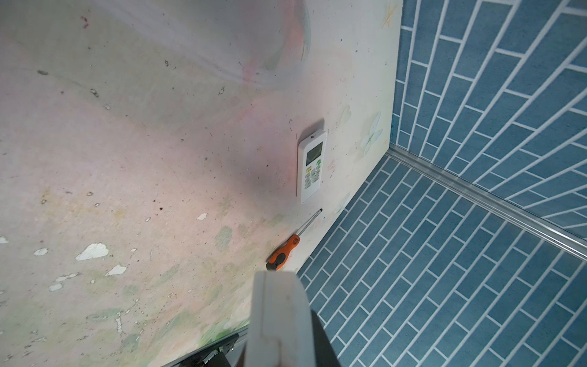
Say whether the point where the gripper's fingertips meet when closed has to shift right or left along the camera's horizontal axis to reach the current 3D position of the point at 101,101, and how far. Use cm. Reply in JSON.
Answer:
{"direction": "left", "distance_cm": 11.9}

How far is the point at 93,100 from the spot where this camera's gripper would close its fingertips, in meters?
0.168

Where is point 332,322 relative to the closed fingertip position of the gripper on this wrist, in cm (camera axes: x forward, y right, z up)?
(61.5, 16.3, -34.2)

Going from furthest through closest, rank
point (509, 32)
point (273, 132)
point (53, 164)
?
point (509, 32), point (273, 132), point (53, 164)

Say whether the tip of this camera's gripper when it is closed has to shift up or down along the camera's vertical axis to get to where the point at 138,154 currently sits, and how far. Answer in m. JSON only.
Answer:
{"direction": "up", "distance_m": 0.086}

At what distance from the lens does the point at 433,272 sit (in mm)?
628

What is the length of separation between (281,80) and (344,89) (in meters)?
0.143

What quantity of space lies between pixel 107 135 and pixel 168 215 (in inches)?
3.61

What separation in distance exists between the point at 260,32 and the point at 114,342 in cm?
37.4

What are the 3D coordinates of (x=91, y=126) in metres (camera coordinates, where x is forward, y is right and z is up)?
(0.137, -0.129, 0.046)

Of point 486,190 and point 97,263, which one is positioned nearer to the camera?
point 97,263

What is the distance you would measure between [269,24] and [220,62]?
58 mm

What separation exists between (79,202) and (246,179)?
159 millimetres

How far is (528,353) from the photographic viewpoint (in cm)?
51.3

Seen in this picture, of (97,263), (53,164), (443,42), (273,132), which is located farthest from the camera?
(443,42)

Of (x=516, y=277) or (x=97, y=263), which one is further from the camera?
(x=516, y=277)

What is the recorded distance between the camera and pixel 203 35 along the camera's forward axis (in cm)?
15.3

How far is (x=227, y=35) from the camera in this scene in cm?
16.6

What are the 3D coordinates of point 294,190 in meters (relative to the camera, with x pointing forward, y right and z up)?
(0.385, 0.016, 0.017)

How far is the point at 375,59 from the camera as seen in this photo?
0.343 meters

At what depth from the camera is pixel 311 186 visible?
390mm

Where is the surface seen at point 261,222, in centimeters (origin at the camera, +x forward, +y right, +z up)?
(36.5, -4.3, -3.7)

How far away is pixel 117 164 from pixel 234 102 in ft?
0.360

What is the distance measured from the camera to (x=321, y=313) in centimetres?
73.0

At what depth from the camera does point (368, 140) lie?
1.720ft

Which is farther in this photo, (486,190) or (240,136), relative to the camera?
(486,190)

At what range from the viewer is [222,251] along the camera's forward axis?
32.6 centimetres
